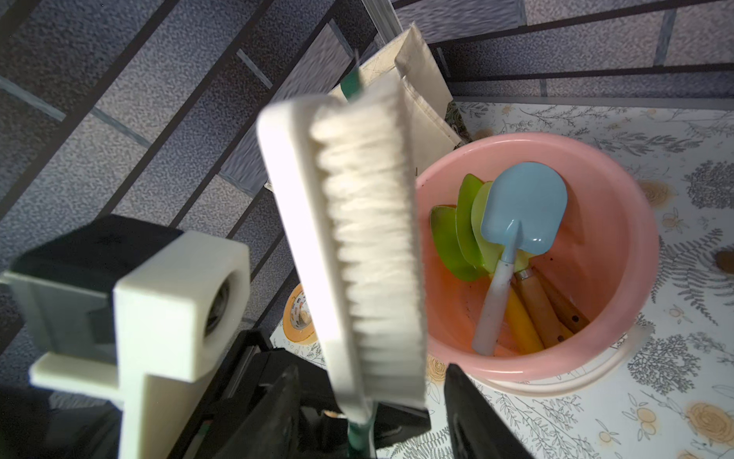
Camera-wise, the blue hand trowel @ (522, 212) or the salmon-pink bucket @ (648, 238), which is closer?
The salmon-pink bucket, I think.
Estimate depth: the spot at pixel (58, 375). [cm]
It's 7.3 cm away.
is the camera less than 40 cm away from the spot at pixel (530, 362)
yes
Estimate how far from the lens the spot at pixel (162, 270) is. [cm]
Depth: 7.3 cm.
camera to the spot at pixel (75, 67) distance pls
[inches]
Depth: 13.7 in.
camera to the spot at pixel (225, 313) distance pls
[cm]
Its depth is about 8.4 cm.
